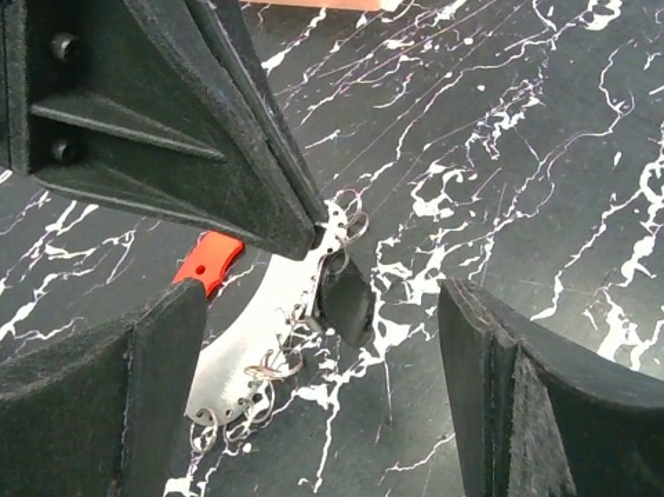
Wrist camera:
Between the spot at pixel (551,312) and the spot at pixel (503,405), the lens is nearest to the spot at pixel (503,405).
The range from the camera to the spot at pixel (35,414) is 0.066 meters.
Measured point to point, the spot at pixel (474,178) and the spot at pixel (35,414) are 0.301 meters apart.
